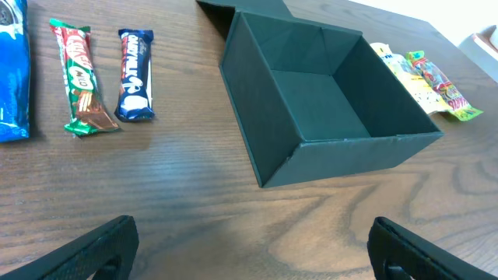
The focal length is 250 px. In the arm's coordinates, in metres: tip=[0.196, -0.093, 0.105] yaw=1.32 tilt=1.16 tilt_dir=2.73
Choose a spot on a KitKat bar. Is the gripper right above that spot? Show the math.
KitKat bar: at (90, 120)
Going straight down, the gripper lands: below the picture
Offset right in the picture ≈ -0.103 m
Offset up in the picture ≈ 0.108 m
Picture right, in the arm's axes = (cos(yaw), sin(yaw)) = (cos(1.32), sin(1.32)) = (0.248, 0.969)
Picture up, in the arm's axes = (-sin(yaw), cos(yaw)) = (-0.969, 0.248)
Move = offset right · picture right + offset up · picture up = -0.103 · (0.248, 0.969) + 0.108 · (-0.969, 0.248) = (-0.130, -0.073) m
New position = tip + move = (0.196, -0.093) + (-0.130, -0.073) = (0.066, -0.166) m
Length of the move = √((-0.130)² + (-0.073)²) = 0.149 m
Lined up (within 0.02 m)? 0.149 ≥ 0.02, so no
